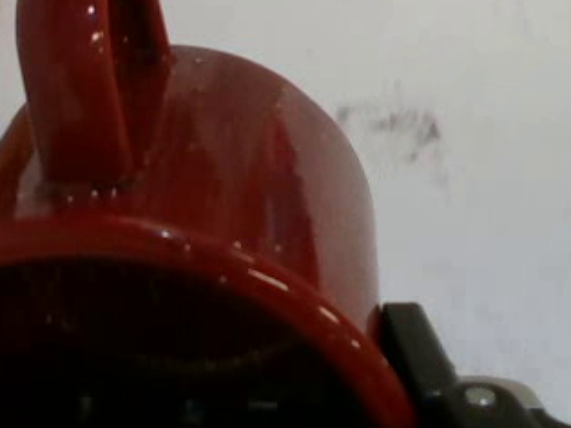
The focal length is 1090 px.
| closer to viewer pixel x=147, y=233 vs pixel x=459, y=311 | pixel x=147, y=233 |
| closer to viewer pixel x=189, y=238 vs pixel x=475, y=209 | pixel x=189, y=238 |
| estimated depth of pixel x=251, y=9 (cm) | 39.4 |
